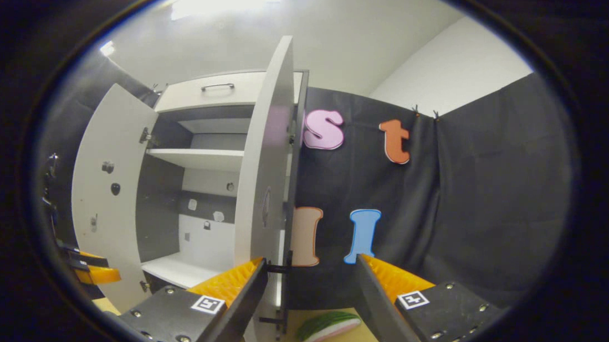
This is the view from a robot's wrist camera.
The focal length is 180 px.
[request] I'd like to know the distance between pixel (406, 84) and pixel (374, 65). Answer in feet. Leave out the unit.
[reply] 1.5
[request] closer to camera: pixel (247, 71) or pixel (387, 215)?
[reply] pixel (247, 71)
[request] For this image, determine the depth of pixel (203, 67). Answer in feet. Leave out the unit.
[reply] 4.5
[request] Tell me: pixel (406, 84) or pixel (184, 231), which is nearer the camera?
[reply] pixel (184, 231)
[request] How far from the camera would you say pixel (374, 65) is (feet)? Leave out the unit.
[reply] 4.6
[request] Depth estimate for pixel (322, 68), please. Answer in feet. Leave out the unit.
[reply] 5.2
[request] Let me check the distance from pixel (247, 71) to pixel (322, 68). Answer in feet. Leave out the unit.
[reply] 4.9
